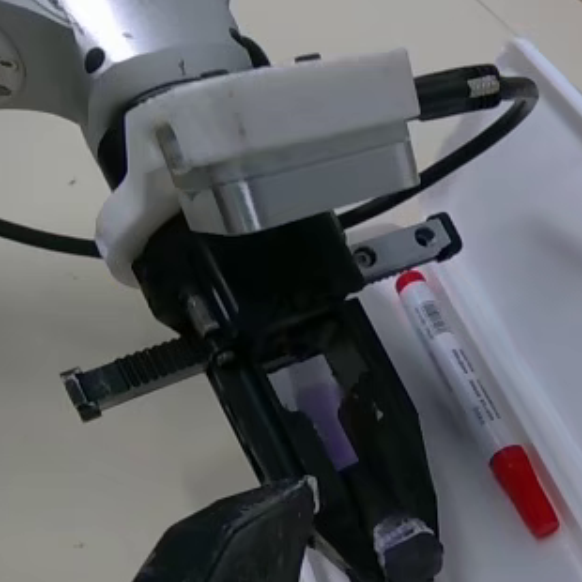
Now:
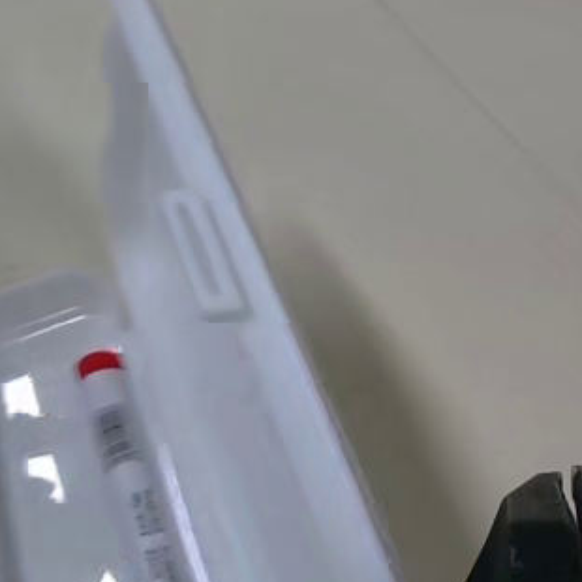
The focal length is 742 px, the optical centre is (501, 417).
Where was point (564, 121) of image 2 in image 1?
out of view
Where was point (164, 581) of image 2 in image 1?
[482, 398]
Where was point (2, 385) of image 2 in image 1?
hidden
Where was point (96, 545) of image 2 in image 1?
hidden
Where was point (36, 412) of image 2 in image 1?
hidden
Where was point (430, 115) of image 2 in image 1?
out of view
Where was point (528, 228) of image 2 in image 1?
out of view
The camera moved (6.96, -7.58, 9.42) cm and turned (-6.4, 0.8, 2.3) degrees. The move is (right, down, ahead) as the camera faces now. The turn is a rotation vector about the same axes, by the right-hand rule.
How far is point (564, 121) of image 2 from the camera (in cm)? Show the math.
In image 1: out of view, so can't triangulate
Depth by eye ≈ 29.8 cm
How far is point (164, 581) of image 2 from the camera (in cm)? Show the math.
In image 1: (482, 398)
Lens distortion: small
Without the rotation = (482, 398) rotated by (6.4, -0.8, -2.3) degrees = (469, 315)
Shift in x = 469 - 164 = 305 px
Pixels from centre = 469 - 501 = -32 px
Depth = (focal length * move right - pixels from centre * move ahead) / shift = (742 * 6.96 - (-32) * 9.42) / 305 = (5164.32 - (-301.44)) / 305 = 5465.76 / 305 = 17.9 cm
